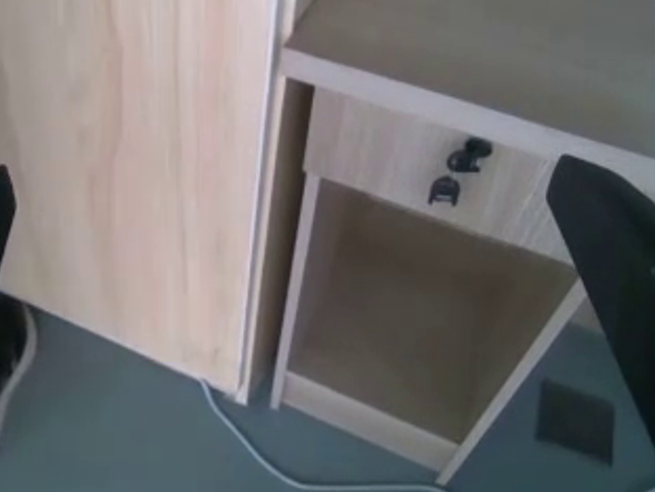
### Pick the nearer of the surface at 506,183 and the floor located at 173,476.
surface at 506,183

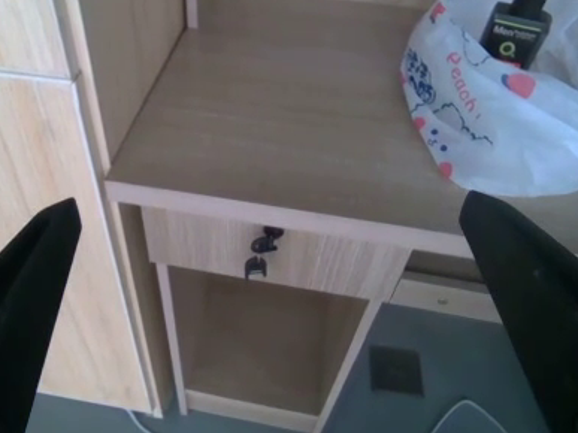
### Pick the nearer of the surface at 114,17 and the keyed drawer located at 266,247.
surface at 114,17

